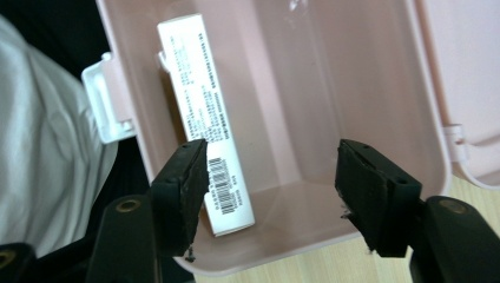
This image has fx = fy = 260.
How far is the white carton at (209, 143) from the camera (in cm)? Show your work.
Real span ≈ 14.1 cm
Opposite edges: (177, 18), (232, 231)
Span in pixels = √((232 - 177)² + (231 - 18)²) = 220 px
Distance from the camera = focal length × real span / span in pixels = 260 × 14.1 / 220 = 16.7 cm
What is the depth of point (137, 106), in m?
0.14
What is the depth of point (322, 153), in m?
0.26
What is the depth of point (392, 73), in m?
0.16
